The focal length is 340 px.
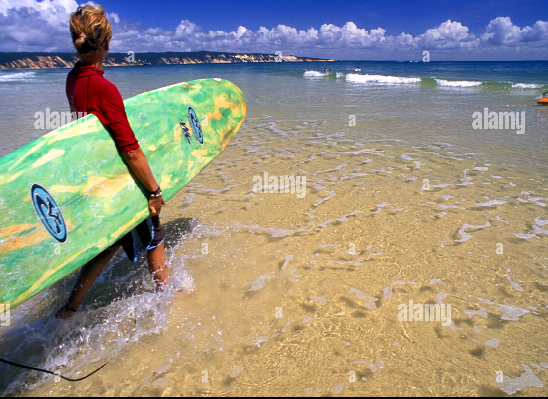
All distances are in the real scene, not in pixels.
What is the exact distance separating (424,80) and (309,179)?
24.7 m

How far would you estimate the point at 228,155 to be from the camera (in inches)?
257

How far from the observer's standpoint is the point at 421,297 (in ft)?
8.40

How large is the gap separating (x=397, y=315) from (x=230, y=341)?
1193 mm

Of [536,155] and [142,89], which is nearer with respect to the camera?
[536,155]

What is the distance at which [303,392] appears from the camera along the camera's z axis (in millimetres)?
1863

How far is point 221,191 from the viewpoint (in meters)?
4.82

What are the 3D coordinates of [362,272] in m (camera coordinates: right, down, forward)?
(0.77, 0.63, 2.90)

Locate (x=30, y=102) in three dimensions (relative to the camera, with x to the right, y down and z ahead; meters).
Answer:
(-9.68, -3.87, 13.72)

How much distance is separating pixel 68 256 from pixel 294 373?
1567mm

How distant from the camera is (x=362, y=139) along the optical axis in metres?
7.30

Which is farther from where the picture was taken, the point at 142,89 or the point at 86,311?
the point at 142,89

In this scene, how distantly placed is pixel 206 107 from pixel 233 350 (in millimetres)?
2499

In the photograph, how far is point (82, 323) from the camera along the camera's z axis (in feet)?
7.87

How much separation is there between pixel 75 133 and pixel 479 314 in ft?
10.0

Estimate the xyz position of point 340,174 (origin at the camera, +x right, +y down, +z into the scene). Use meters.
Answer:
(1.04, -0.38, 5.25)

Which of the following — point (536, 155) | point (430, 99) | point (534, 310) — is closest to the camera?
point (534, 310)

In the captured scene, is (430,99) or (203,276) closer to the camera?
(203,276)

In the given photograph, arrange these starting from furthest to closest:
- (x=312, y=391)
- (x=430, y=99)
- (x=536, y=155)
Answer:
1. (x=430, y=99)
2. (x=536, y=155)
3. (x=312, y=391)

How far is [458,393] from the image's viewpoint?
1.82 metres

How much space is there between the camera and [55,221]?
210cm

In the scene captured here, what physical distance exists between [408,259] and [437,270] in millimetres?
256

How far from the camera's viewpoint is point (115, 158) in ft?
7.72
